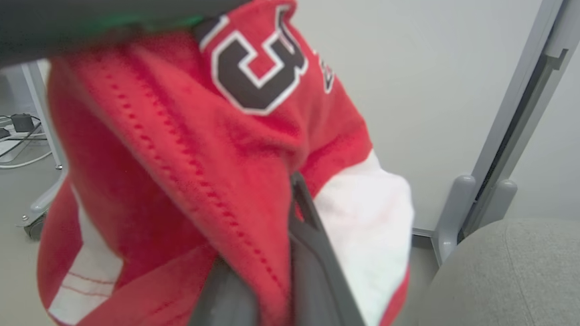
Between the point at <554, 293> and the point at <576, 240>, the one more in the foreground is the point at <554, 293>.
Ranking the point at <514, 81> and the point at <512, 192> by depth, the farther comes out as the point at <512, 192>.
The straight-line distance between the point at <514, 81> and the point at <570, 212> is 32.3cm.
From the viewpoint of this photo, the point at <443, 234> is 73.4cm away.
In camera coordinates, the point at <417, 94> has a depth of 58.8cm.
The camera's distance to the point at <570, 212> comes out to 65.8cm.
